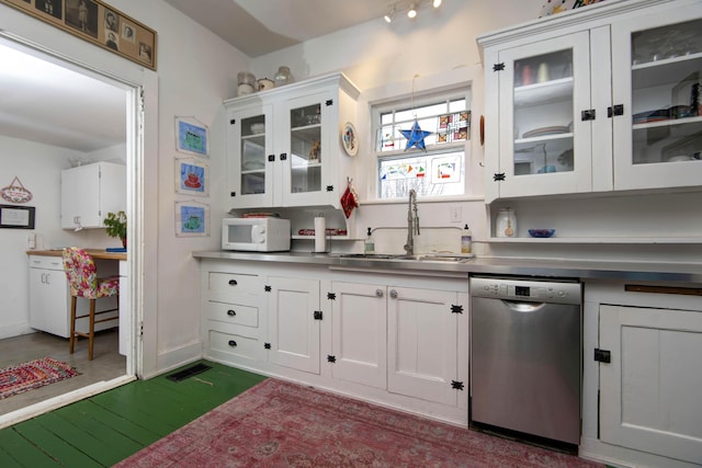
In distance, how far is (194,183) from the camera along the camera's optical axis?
2.73 m

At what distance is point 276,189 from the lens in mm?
2727

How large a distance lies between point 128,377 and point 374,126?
2.69m

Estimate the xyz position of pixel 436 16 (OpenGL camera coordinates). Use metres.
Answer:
(0.65, 1.67, -2.47)

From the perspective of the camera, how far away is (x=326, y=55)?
2.92m

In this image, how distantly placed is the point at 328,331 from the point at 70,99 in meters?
3.36

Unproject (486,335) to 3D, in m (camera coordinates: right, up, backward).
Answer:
(0.71, -0.53, -1.68)

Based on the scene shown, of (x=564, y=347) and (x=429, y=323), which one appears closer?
(x=564, y=347)

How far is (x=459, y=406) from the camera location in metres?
1.78

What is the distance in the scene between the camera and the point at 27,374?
8.09 feet

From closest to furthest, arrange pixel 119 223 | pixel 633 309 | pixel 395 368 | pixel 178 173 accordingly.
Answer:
pixel 633 309
pixel 395 368
pixel 178 173
pixel 119 223

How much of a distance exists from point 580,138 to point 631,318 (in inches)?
37.5

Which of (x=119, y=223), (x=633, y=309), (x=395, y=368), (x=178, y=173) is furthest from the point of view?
(x=119, y=223)

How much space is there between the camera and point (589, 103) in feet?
5.70

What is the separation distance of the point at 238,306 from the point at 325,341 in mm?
824

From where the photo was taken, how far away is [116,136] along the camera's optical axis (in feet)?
13.7

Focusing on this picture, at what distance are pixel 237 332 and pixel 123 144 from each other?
3549mm

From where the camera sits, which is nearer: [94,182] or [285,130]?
[285,130]

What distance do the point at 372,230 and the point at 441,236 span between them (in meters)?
0.56

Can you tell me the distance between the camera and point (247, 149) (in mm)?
2953

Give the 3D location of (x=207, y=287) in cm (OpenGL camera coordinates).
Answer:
(-121, -46, -273)

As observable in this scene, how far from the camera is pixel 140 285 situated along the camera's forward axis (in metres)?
2.35

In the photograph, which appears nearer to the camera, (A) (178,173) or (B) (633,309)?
(B) (633,309)
